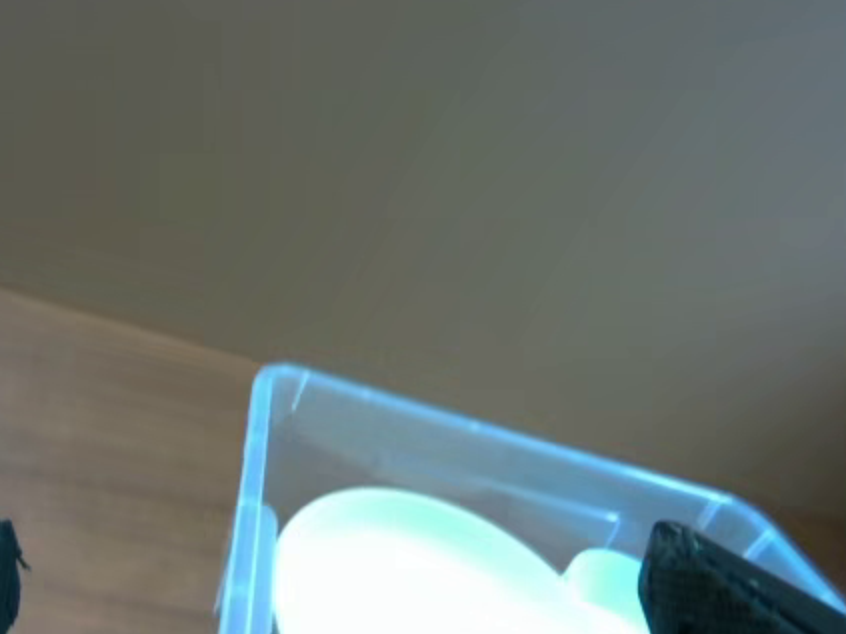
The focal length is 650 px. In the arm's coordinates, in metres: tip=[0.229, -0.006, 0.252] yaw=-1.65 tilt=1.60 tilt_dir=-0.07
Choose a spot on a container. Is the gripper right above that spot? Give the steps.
Container: pixel (343, 435)
Where the gripper would land: below the picture
Gap right in the picture ≈ 0.065 m
Gap up in the picture ≈ 0.289 m
Picture right, in the arm's axes = (cos(yaw), sin(yaw)) = (cos(-1.65), sin(-1.65)) = (-0.079, -0.997)
Picture up, in the arm's axes = (-sin(yaw), cos(yaw)) = (0.997, -0.079)
Move = gap right × picture right + gap up × picture up = 0.065 × (-0.079, -0.997) + 0.289 × (0.997, -0.079) = (0.283, -0.088) m
Goal = tip + move = (0.229, -0.006) + (0.283, -0.088) = (0.512, -0.094) m
Distance to move = √(0.283² + (-0.088)²) = 0.296 m
Lined up (within 0.02 m)? 0.296 ≥ 0.02, so no
